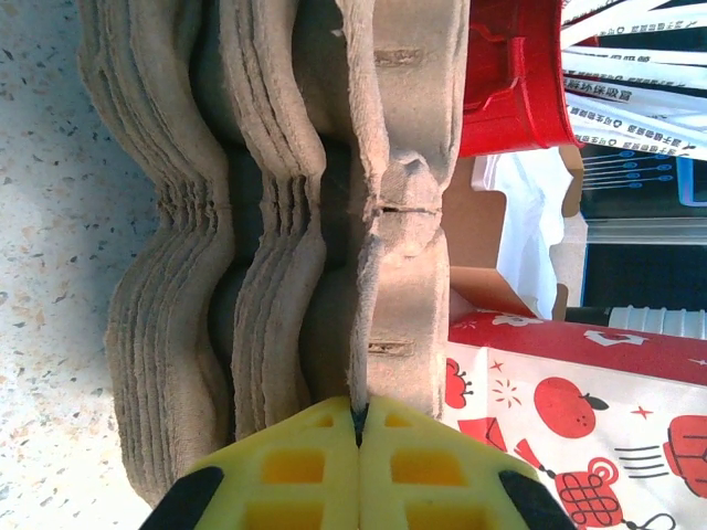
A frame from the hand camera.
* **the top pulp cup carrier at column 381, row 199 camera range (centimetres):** 9.4
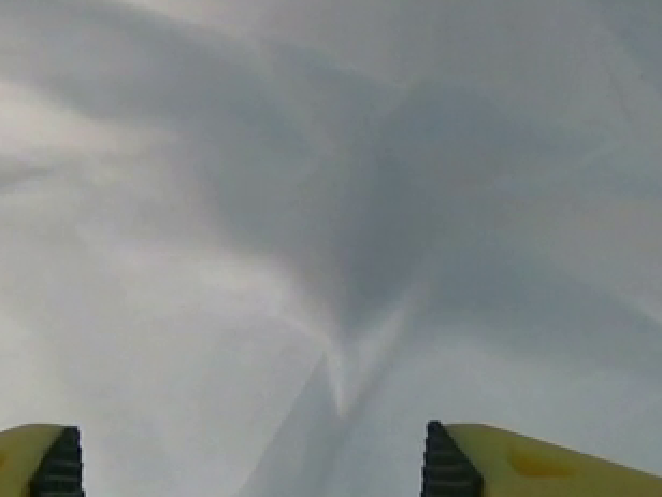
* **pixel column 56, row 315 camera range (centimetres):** 15.0
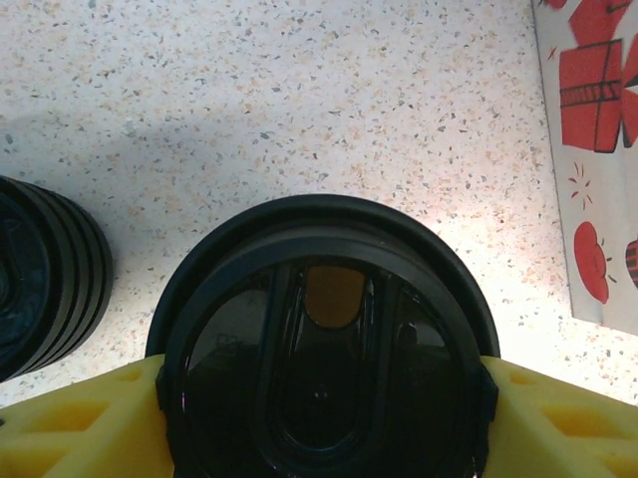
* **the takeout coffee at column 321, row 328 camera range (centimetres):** 8.5
